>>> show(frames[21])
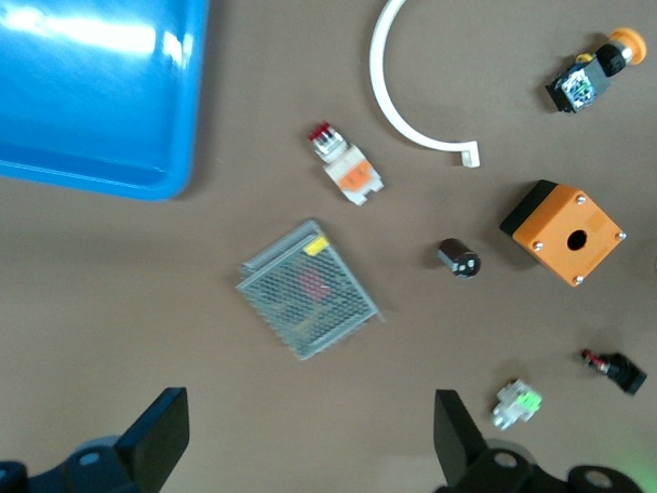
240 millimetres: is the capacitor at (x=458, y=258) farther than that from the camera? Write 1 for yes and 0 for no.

1

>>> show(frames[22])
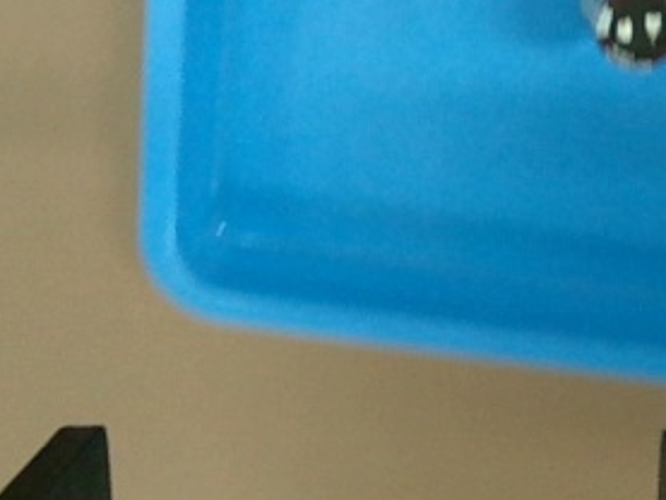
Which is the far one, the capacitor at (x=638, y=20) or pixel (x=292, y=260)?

pixel (x=292, y=260)

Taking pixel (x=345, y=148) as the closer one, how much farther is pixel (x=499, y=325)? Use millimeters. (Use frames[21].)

approximately 107 millimetres

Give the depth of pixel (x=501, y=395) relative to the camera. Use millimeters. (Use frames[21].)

approximately 530 millimetres

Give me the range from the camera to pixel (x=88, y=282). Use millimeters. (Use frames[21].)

approximately 438 millimetres

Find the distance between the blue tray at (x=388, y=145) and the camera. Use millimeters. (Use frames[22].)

approximately 386 millimetres

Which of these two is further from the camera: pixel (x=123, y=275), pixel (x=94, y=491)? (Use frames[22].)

pixel (x=123, y=275)

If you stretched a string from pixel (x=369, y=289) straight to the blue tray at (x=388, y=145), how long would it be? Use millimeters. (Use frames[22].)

approximately 62 millimetres

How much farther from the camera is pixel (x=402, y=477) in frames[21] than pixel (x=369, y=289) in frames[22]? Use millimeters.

168 millimetres

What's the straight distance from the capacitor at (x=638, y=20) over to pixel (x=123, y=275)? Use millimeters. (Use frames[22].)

approximately 249 millimetres

